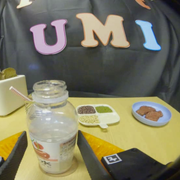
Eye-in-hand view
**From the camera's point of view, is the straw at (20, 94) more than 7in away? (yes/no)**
Yes

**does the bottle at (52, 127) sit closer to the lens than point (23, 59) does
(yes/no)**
Yes

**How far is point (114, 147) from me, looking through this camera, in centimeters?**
Estimated at 10.0cm.

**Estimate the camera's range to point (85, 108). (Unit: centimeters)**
Estimated at 40.5cm.

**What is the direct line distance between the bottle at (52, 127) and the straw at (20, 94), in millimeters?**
Just about 234mm.

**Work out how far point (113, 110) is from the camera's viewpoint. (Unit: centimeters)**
40.6cm from the camera.

